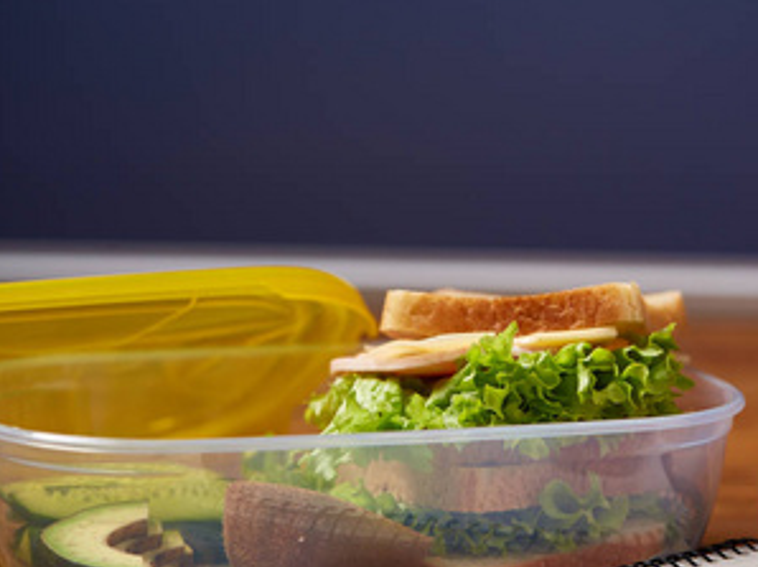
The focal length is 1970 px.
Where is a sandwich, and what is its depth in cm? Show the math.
Pixel: (530, 471)
Endpoints: (250, 476), (677, 410)
Size in the image = sqrt((677 - 250)^2 + (476 - 410)^2) = 432 px
True size ≈ 13.5 cm
Depth = focal length * true size / size in the image = 1970 * 13.5 / 432 = 61.6 cm
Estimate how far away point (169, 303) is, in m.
0.717
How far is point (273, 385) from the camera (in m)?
0.739
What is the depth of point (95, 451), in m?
0.566
